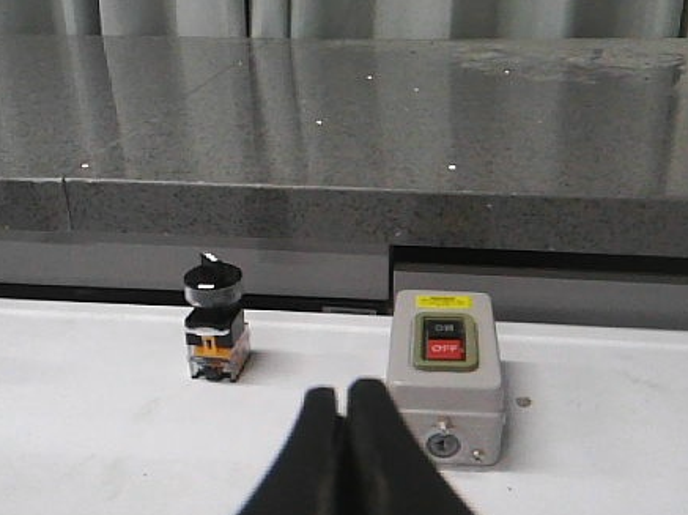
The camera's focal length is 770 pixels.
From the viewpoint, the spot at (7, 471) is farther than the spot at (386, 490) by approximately 32 cm.
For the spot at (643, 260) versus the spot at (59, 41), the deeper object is the spot at (59, 41).
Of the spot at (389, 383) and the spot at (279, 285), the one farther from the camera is the spot at (279, 285).
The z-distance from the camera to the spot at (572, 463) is 40 cm.
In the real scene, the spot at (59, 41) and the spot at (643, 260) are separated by 83 cm, point to point.
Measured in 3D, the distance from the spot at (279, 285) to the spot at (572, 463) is 24 cm.
